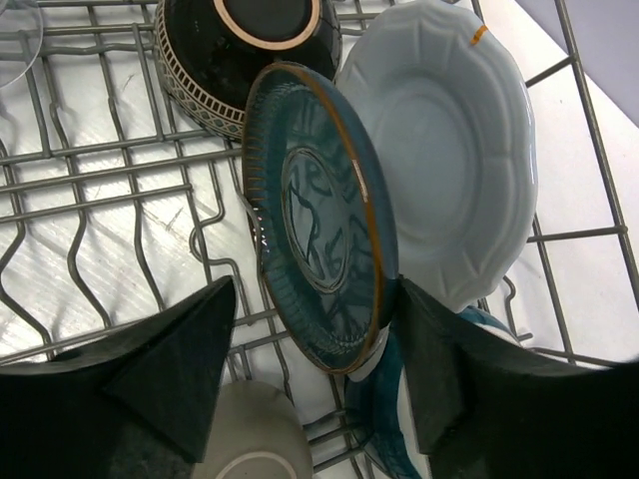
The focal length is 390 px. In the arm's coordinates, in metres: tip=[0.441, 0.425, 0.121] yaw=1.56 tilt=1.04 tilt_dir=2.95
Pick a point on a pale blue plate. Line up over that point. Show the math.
Pale blue plate: at (448, 150)
Spot straight below the gripper: (278, 288)
Gap right in the picture ≈ 0.063 m
Gap up in the picture ≈ 0.062 m
Picture right, in the arm's axes = (cos(yaw), sin(yaw)) = (cos(1.56), sin(1.56)) = (0.011, 1.000)
Picture up, in the arm's axes = (-sin(yaw), cos(yaw)) = (-1.000, 0.011)
Move = gap right × picture right + gap up × picture up = 0.063 × (0.011, 1.000) + 0.062 × (-1.000, 0.011) = (-0.061, 0.064) m
Target = tip + move = (0.441, 0.425) + (-0.061, 0.064) = (0.380, 0.489) m
Distance to move = √((-0.061)² + 0.064²) = 0.088 m
Already lined up (within 0.02 m)? 0.088 ≥ 0.02, so no
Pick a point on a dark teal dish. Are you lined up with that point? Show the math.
Dark teal dish: at (319, 249)
Spot straight below the gripper: (278, 288)
Gap right in the picture ≈ 0.012 m
Gap up in the picture ≈ 0.018 m
Picture right, in the arm's axes = (cos(yaw), sin(yaw)) = (cos(1.56), sin(1.56)) = (0.011, 1.000)
Picture up, in the arm's axes = (-sin(yaw), cos(yaw)) = (-1.000, 0.011)
Move = gap right × picture right + gap up × picture up = 0.012 × (0.011, 1.000) + 0.018 × (-1.000, 0.011) = (-0.018, 0.012) m
Target = tip + move = (0.441, 0.425) + (-0.018, 0.012) = (0.423, 0.437) m
Distance to move = √((-0.018)² + 0.012²) = 0.022 m
Lined up (within 0.02 m)? 0.022 ≥ 0.02, so no
